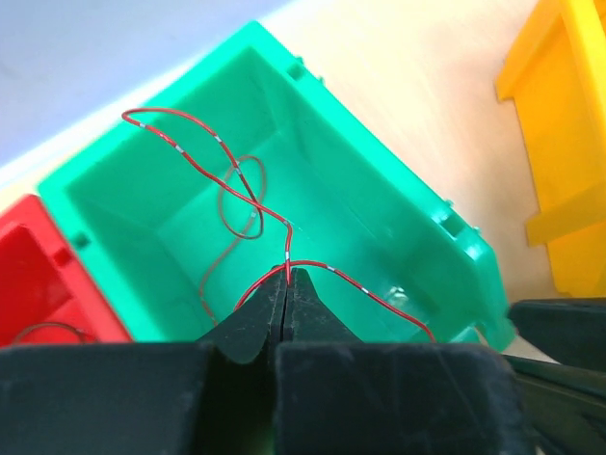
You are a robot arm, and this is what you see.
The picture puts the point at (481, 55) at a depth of 9.1 inches.
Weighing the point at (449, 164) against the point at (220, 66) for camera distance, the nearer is the point at (220, 66).
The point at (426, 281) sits 7.4 inches from the camera.
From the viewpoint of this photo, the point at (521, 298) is 7.6 inches away.
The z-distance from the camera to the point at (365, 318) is 7.7 inches.
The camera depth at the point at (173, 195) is 8.1 inches.
